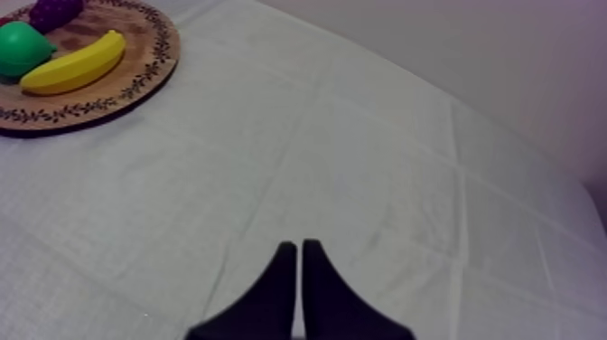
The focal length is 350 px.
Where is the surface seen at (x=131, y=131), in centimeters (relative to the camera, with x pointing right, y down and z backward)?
(-19.7, -4.3, -34.3)

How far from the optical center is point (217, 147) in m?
0.36

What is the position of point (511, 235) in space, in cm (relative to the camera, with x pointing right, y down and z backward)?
(25.3, 8.2, -39.2)

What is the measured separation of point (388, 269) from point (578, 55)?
0.54 metres

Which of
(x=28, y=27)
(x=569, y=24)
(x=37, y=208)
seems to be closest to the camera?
(x=37, y=208)

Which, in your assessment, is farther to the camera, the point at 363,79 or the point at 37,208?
the point at 363,79

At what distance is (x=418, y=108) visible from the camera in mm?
524

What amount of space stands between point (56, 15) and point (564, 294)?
83.3 cm

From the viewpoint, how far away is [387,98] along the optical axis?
51.6 cm

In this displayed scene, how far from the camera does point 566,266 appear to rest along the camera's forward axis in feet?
1.27

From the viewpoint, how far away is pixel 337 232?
1.066ft

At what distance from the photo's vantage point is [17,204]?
0.25 metres

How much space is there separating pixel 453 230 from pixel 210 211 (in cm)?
26.2

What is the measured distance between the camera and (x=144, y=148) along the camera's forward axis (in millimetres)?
333

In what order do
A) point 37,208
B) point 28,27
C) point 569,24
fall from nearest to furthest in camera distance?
point 37,208
point 28,27
point 569,24

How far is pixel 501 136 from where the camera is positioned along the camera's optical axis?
1.841ft

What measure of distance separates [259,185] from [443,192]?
0.732 ft

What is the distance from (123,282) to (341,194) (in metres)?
0.23

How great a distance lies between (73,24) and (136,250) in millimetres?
427

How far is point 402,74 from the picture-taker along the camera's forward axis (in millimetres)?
578

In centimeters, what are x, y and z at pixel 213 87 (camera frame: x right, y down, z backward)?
(-12.7, -10.7, -42.5)

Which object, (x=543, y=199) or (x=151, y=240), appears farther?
(x=543, y=199)

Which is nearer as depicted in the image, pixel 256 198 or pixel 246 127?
pixel 256 198
